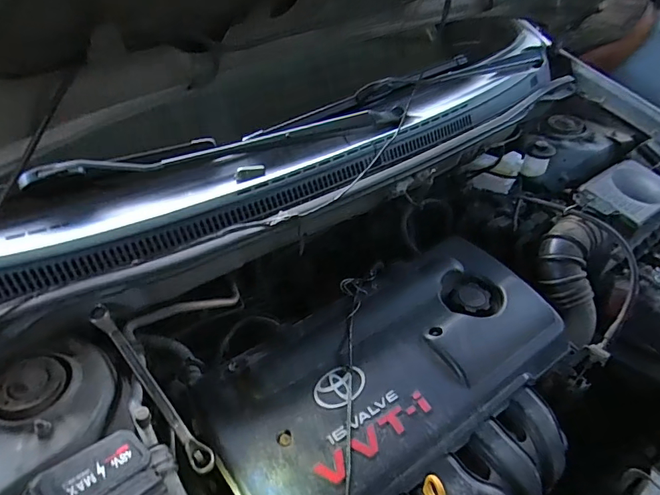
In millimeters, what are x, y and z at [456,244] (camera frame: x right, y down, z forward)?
(237, -5, 822)

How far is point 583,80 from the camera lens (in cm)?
112.2

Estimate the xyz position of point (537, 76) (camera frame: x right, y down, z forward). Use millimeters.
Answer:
(490, -402, 1042)

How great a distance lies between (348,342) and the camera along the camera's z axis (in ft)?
2.14

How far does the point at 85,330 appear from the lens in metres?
0.58

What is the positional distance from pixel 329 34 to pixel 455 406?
556mm

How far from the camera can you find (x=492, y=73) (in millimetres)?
973

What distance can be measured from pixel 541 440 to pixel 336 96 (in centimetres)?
65.1

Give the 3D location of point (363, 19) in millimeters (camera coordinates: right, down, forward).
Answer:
(47, -322, 624)

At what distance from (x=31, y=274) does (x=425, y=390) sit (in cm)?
54.0

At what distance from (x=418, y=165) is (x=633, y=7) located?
140.4cm

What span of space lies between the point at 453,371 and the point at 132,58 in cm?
56.4

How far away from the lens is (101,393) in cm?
54.7

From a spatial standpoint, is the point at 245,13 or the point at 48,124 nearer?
the point at 48,124

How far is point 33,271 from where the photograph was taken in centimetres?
54.1

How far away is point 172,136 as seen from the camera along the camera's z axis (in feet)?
2.19

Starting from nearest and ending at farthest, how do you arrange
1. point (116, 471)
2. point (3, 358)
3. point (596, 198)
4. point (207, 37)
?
point (116, 471) < point (207, 37) < point (3, 358) < point (596, 198)

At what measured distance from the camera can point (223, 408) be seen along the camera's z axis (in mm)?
577

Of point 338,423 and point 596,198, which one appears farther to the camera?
point 596,198

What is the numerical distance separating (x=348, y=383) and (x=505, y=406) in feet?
0.81

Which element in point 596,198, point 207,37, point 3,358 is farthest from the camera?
point 596,198

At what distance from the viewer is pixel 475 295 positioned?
28.95 inches

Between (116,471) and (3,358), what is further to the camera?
(3,358)
